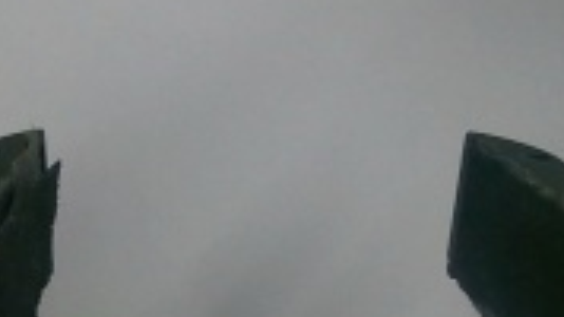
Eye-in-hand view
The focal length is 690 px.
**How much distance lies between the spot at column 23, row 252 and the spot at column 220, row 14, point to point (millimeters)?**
168

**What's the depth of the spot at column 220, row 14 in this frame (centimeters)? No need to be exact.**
24

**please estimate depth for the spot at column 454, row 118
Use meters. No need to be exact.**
0.23

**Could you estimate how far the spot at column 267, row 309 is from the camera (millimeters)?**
190

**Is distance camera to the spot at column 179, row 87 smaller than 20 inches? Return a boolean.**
true

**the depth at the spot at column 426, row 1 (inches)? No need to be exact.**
10

